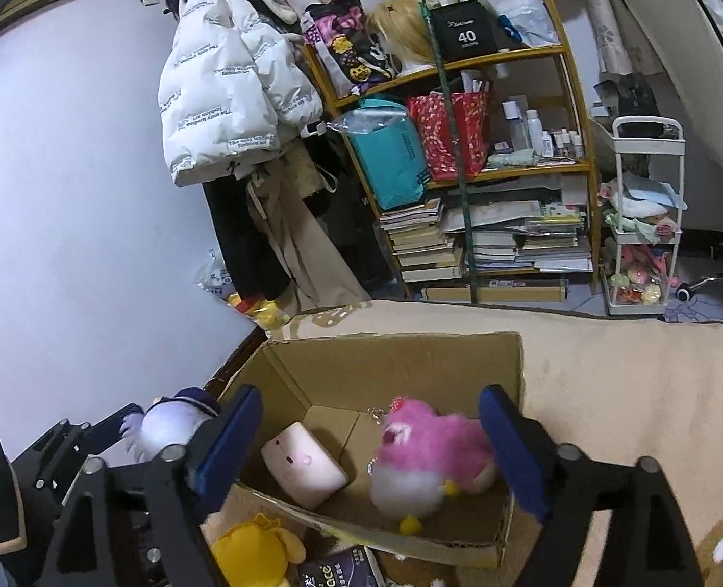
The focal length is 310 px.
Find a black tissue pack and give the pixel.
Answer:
[342,582]

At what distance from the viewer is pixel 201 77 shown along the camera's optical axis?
554mm

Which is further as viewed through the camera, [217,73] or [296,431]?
[217,73]

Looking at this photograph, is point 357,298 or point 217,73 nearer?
point 217,73

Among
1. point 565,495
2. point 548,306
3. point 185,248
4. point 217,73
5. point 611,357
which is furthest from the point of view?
point 185,248

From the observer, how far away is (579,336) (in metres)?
0.290

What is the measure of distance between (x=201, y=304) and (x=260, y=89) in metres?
0.807

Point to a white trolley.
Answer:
[643, 220]

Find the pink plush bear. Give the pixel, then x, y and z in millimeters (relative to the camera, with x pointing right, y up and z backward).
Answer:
(429, 450), at (49, -115, -207)

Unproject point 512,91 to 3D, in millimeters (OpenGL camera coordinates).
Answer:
(486, 667, -787)

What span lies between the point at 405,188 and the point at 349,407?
2.302ft

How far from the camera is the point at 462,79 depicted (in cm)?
64.6

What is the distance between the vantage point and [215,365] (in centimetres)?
116.5

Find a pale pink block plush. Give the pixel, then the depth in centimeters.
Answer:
(304,462), 23.4 centimeters

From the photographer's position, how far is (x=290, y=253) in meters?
1.050

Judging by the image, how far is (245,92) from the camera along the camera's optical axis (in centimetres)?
60.2

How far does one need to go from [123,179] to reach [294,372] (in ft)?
3.372

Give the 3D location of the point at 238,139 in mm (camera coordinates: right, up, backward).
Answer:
(-285, 355, -623)

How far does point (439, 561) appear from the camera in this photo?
153mm

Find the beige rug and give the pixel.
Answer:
(628,373)

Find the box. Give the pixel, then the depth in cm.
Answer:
[398, 363], 25.3 cm

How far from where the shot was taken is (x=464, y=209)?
0.764 m

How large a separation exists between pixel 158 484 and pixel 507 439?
0.337 feet
